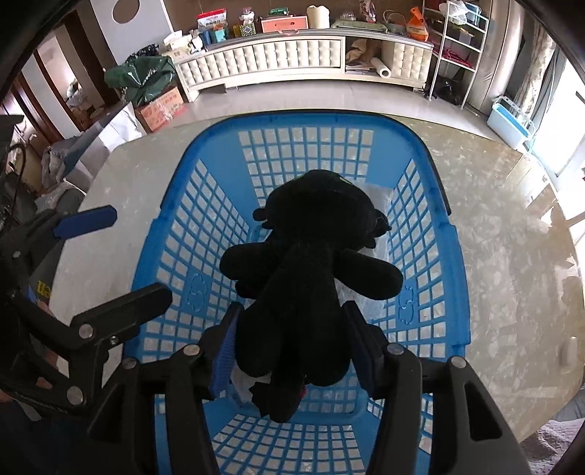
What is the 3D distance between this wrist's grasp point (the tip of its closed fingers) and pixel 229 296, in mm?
86

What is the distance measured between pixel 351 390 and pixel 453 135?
452 millimetres

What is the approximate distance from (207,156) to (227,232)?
0.071 meters

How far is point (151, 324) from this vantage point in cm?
10.3

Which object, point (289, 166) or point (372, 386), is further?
point (289, 166)

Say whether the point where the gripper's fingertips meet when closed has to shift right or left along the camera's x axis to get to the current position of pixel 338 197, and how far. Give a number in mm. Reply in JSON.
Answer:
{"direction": "right", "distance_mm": 23}

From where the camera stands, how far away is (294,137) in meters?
0.161

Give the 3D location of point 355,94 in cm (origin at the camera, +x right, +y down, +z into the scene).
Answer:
(37.3, -94.4, 108.5)

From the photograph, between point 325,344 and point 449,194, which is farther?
point 449,194

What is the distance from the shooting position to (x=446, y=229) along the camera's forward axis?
10.2 cm

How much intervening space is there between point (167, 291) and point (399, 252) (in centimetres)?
16.1

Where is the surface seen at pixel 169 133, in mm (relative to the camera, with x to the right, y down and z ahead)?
(-273, -254, 386)

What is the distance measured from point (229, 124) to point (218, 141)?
16mm

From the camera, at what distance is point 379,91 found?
109.6 cm

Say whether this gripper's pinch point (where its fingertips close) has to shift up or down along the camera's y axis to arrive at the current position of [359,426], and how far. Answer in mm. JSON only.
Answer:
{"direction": "down", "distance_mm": 116}

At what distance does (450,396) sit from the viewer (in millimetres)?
47

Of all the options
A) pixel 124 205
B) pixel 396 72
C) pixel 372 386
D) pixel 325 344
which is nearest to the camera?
pixel 372 386

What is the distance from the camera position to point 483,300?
0.621 feet

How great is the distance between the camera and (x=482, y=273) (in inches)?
7.98

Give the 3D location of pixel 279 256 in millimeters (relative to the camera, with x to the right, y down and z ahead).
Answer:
(-8, 4, 120)

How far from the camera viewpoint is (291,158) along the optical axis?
17.8 cm

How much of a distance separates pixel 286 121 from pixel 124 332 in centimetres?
16.6

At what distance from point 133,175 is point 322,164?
1.281 ft

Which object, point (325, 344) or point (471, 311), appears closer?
point (325, 344)

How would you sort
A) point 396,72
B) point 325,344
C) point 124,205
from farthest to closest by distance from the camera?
point 396,72 → point 124,205 → point 325,344

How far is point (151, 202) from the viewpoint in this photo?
0.998 feet

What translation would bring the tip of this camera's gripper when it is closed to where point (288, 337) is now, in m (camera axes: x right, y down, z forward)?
(-0.004, 0.005, -0.030)
